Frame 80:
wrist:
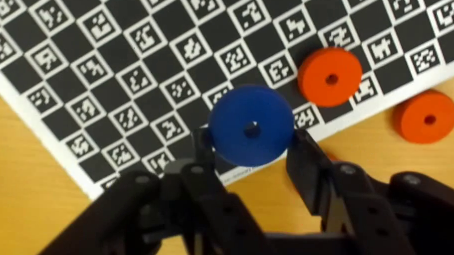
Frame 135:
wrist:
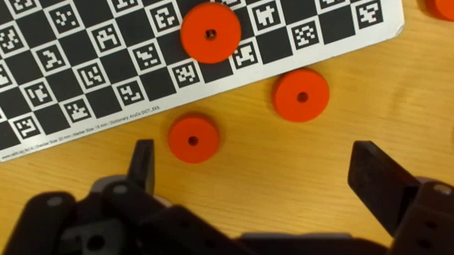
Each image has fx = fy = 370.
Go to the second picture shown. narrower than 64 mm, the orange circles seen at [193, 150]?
Yep.
